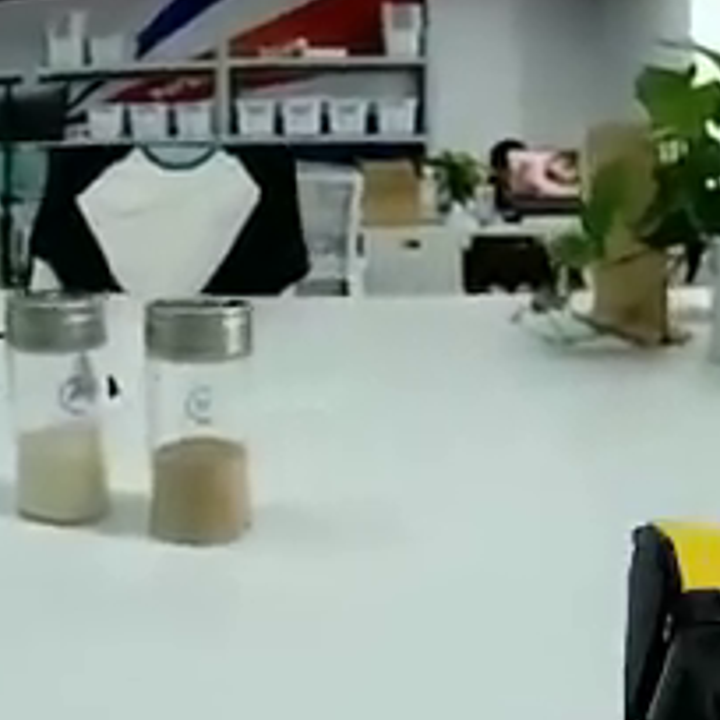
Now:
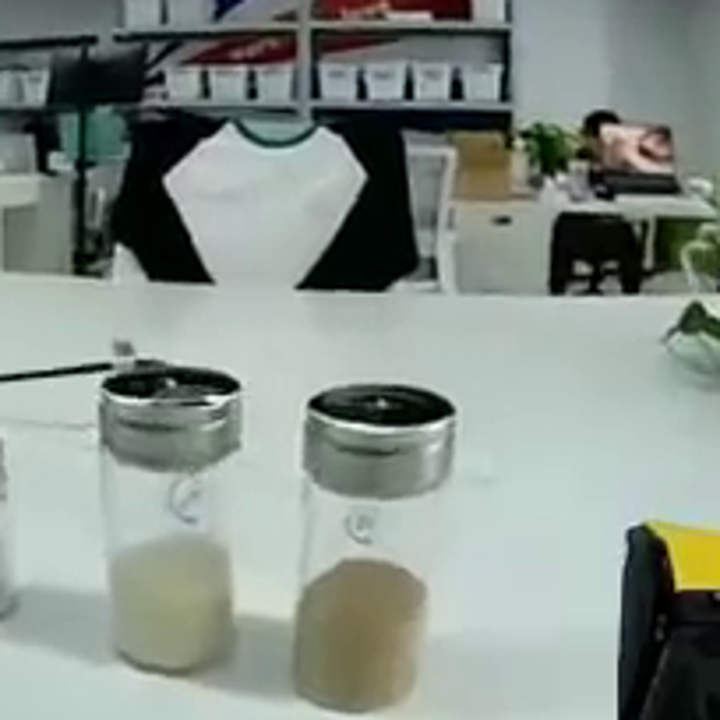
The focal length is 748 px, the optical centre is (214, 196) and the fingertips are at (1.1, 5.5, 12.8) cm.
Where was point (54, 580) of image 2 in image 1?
out of view
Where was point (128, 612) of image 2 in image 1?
[29, 477]
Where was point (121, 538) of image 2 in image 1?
[24, 425]
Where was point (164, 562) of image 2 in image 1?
[56, 429]
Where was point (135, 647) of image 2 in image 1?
[35, 505]
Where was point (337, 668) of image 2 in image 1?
[186, 508]
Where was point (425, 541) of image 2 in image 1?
[249, 414]
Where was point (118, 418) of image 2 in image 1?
[26, 314]
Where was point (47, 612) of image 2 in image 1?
out of view
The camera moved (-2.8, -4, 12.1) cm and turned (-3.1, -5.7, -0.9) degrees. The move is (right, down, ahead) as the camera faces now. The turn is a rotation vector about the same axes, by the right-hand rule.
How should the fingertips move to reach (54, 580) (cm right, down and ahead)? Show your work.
In image 1: out of view, so can't triangulate
Depth ≈ 32.9 cm
Right of the camera ≈ -7.9 cm
Down from the camera ≈ 19.0 cm
Offset = (right, down, depth) - fingertips = (-7.9, 19.0, 32.9) - (1.1, 5.5, 12.8) = (-9.0, 13.5, 20.1) cm
Between the fingers? no
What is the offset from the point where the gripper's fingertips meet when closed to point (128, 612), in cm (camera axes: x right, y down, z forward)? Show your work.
In image 1: (29, 477)
Lens distortion: too large to triangulate
Depth ≈ 26.5 cm
Right of the camera ≈ -3.4 cm
Down from the camera ≈ 16.7 cm
Offset = (right, down, depth) - fingertips = (-3.4, 16.7, 26.5) - (1.1, 5.5, 12.8) = (-4.5, 11.2, 13.7) cm
Between the fingers? no
